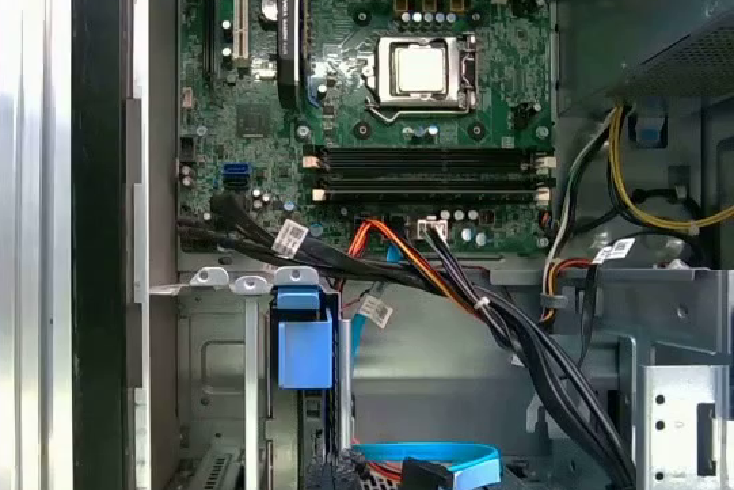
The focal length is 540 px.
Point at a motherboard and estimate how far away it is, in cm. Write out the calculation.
Position in the image: (364, 80)
Edge pixels: (181, 99), (550, 99)
Size in pixels = 550 − 181 = 369 px
Real size ≈ 24.1 cm
Depth = focal length × real size ÷ size in pixels = 540 × 24.1 ÷ 369 = 35.3 cm
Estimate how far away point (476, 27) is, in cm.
34.9
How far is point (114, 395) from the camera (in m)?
0.19
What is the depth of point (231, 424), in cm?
36.4
